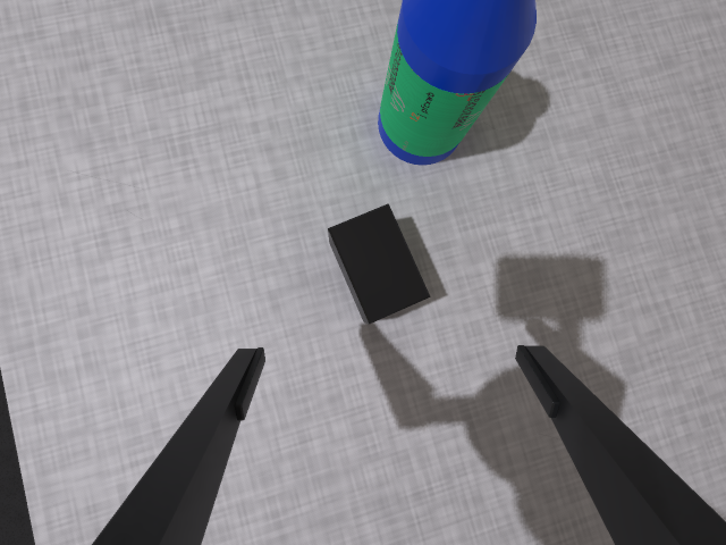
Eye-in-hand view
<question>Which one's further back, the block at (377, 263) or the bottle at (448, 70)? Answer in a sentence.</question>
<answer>Ranking the block at (377, 263) and the bottle at (448, 70) by depth, the farther comes out as the block.</answer>
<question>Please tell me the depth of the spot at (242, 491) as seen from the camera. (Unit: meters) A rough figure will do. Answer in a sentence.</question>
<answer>The spot at (242, 491) sits 0.24 m from the camera.</answer>
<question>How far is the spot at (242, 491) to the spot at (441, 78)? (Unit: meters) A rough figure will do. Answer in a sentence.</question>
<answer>The Euclidean distance from the spot at (242, 491) to the spot at (441, 78) measures 0.26 m.</answer>
